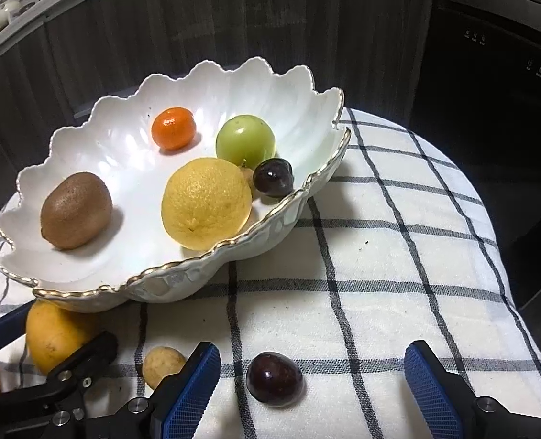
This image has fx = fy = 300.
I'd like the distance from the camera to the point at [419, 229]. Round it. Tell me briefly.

The point at [419, 229] lies at roughly 20 cm from the camera.

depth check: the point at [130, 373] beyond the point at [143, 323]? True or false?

false

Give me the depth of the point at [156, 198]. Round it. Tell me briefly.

The range from the camera to the point at [156, 198] is 24 cm.

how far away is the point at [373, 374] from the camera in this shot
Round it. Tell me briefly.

The range from the camera to the point at [373, 374] is 13 cm.

